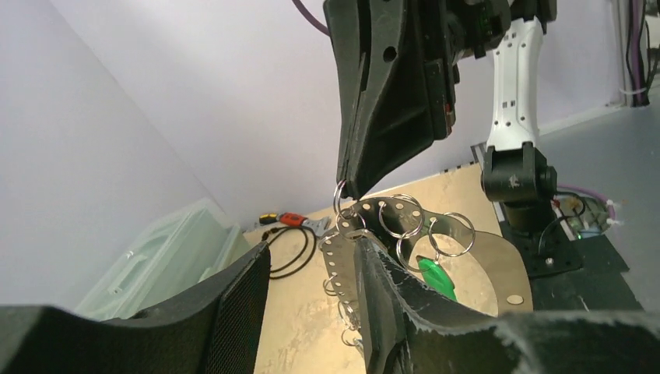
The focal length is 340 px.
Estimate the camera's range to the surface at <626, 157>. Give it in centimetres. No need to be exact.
54
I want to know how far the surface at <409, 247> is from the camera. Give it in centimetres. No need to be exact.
17
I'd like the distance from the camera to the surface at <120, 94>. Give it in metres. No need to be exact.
0.84
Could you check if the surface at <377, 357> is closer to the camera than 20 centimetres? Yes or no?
yes
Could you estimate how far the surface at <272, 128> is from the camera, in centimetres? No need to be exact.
85
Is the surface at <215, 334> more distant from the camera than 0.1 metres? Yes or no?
no
